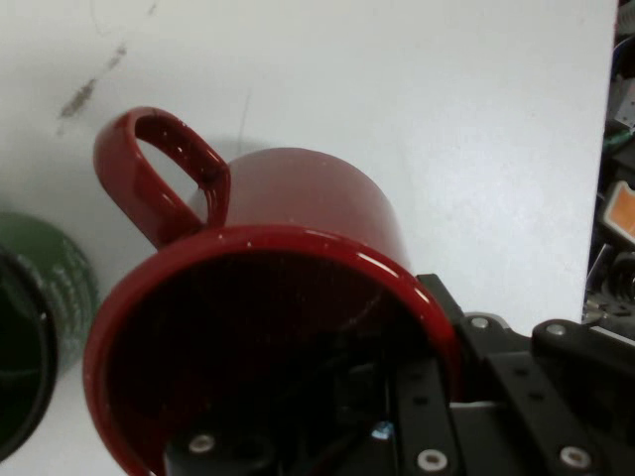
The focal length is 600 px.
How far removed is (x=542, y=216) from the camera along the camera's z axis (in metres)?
0.290

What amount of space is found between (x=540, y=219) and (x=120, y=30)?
8.31 inches

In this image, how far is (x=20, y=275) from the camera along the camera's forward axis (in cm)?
20.0

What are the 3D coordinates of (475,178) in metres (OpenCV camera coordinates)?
(0.075, -0.028, 0.286)

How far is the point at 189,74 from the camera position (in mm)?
268

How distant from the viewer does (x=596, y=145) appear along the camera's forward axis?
0.943ft

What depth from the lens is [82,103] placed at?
0.266 metres

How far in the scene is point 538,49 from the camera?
0.278m

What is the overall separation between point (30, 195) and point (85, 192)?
0.024 m

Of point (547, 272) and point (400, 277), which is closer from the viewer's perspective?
point (400, 277)

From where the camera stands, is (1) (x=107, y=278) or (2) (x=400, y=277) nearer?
(2) (x=400, y=277)

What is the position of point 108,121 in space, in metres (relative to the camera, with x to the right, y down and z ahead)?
(-0.092, -0.051, 0.266)

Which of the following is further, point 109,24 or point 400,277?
point 109,24

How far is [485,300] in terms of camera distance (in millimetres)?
294

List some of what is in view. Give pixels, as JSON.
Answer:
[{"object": "green mug", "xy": [35, 328]}, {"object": "red mug", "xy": [298, 248]}]

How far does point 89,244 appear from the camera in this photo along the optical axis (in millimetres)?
273

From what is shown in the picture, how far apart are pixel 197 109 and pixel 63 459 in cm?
18.2

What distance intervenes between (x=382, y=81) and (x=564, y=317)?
0.475 ft
